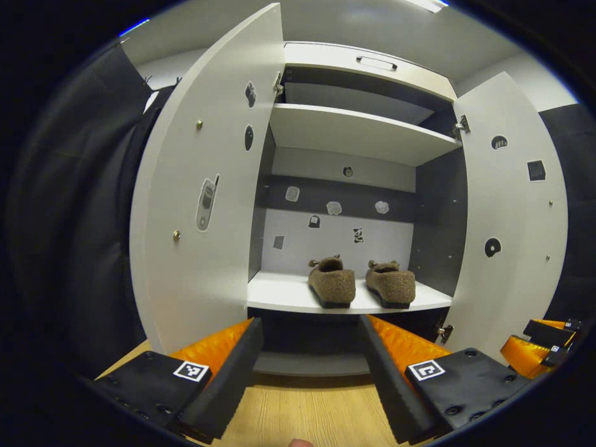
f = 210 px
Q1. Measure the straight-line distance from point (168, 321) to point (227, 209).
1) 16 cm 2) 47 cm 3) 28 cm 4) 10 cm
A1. 1) 16 cm

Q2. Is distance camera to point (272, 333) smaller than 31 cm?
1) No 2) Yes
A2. 1) No

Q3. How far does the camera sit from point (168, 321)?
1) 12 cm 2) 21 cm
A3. 1) 12 cm

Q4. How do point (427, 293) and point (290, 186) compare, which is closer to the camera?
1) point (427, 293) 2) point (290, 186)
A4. 1) point (427, 293)

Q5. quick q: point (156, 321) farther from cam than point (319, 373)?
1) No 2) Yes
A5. 1) No

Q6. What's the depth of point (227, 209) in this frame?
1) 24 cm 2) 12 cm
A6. 1) 24 cm

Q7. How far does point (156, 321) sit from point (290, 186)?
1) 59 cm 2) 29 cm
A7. 1) 59 cm

